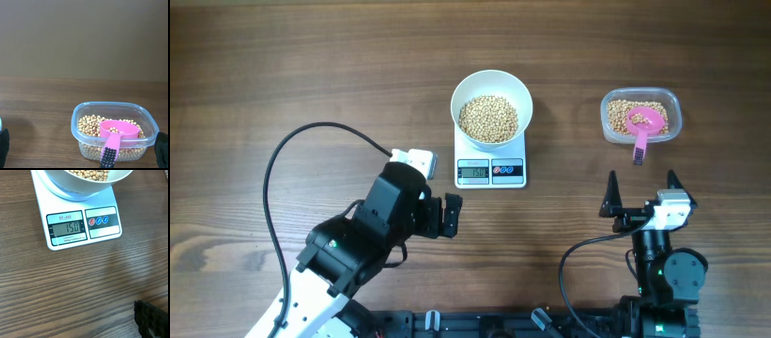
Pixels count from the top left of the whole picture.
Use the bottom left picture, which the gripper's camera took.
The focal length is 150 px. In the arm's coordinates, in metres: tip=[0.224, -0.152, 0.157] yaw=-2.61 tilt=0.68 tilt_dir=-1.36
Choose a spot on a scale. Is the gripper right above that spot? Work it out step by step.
Scale: at (65, 227)
Spot straight below the gripper: (43, 292)
Gap right in the picture ≈ 0.032 m
Gap up in the picture ≈ 0.111 m
Picture right, in the arm's axes = (cos(yaw), sin(yaw)) = (cos(-2.61), sin(-2.61)) = (-0.862, -0.507)
Picture up, in the arm's axes = (-sin(yaw), cos(yaw)) = (0.507, -0.862)
Move = gap right * picture right + gap up * picture up = 0.032 * (-0.862, -0.507) + 0.111 * (0.507, -0.862) = (0.029, -0.112) m
Target = tip + move = (0.224, -0.152) + (0.029, -0.112) = (0.253, -0.264) m
Distance to move = sqrt(0.029^2 + (-0.112)^2) = 0.116 m
Lined up (within 0.02 m)? 0.116 >= 0.02, so no
